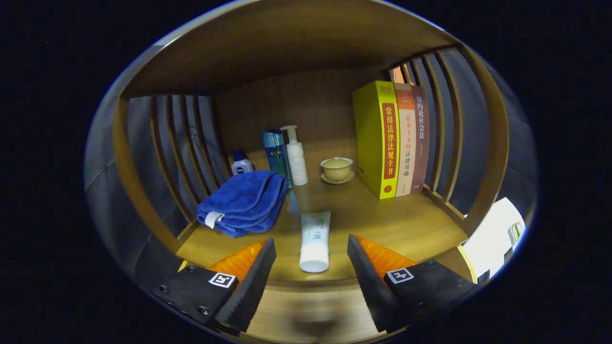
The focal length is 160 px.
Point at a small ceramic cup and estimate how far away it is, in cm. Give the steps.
Location: (336, 165)
Edges: (323, 168), (350, 168)
Apparent size = 350 − 323 = 27 px
Real size ≈ 7.0 cm
Depth = focal length × real size / apparent size = 160 × 7.0 / 27 = 41.5 cm
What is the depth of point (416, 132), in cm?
25.3
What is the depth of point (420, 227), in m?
0.216
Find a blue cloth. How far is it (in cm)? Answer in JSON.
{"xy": [247, 198], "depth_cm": 28.2}
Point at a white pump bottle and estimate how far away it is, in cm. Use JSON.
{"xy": [296, 159], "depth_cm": 41.9}
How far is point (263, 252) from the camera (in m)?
0.109
